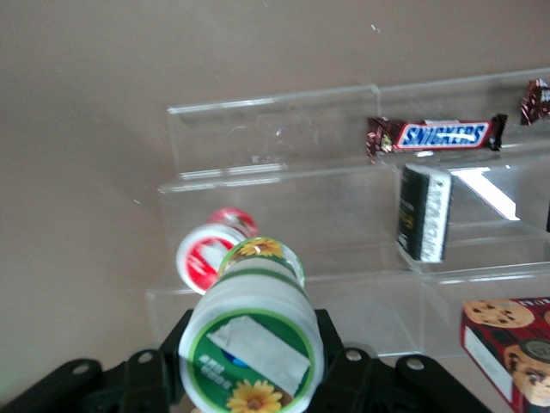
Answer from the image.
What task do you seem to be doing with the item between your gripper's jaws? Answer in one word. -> Shelving
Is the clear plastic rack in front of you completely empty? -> No, the clear plastic rack has items on it.
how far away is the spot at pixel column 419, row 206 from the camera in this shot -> 268 mm
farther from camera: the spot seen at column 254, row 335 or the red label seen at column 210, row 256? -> the red label
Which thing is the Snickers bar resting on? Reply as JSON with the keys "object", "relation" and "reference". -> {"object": "Snickers bar", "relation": "on", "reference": "clear plastic rack"}
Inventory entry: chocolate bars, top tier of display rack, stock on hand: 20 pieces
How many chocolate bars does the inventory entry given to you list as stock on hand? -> The entry lists 20 pieces in stock.
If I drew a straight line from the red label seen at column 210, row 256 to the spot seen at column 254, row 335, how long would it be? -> 139 mm
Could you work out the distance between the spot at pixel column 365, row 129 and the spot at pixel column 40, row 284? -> 469 mm
